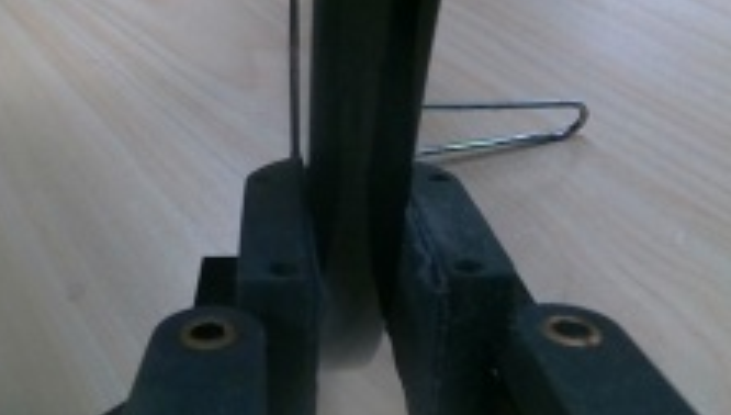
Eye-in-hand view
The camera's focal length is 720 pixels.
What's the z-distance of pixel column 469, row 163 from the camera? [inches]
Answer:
~8.5 in.
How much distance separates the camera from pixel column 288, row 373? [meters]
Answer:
~0.079 m.
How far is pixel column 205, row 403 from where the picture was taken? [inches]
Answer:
~2.4 in.
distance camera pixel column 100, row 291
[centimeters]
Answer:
~19.7 cm.
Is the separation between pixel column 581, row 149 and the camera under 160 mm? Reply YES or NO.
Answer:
NO.
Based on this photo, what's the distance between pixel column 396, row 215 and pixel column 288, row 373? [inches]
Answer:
~0.9 in.
